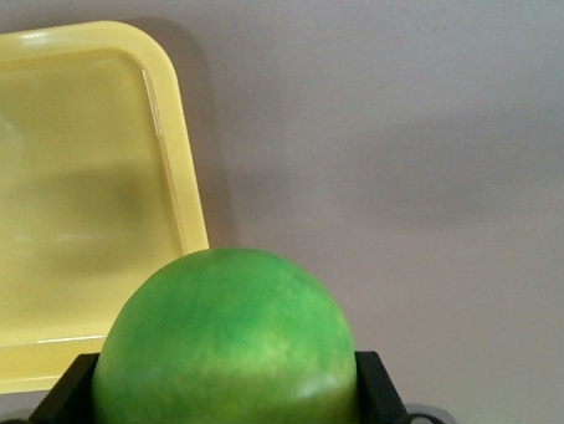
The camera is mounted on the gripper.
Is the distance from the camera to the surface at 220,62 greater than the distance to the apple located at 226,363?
Yes.
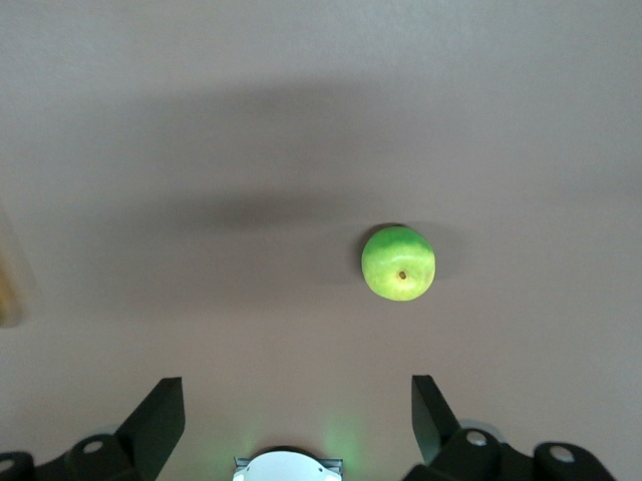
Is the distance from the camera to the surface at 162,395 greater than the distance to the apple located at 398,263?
No.
